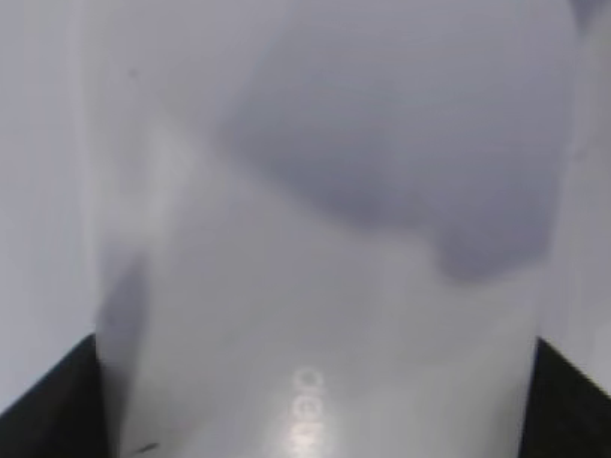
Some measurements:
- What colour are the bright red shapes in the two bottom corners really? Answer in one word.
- Black
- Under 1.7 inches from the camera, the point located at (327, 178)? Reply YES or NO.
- NO
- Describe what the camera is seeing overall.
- A pale grey-white surface fills most of the view, with darker grey-purple shadows across it and some faint, unreadable light lettering near the bottom. Dark shapes, probably parts of the gripper, show in the lower left and lower right corners. Everything is too blurred to say for sure what the pale surface is.
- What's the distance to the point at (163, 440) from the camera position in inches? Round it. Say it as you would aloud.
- four inches
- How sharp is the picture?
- Very blurry, out of focus
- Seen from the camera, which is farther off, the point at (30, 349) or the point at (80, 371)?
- the point at (30, 349)
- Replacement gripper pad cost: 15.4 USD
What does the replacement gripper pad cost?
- 15.4 USD
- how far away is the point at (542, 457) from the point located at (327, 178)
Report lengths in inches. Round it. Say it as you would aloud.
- two inches
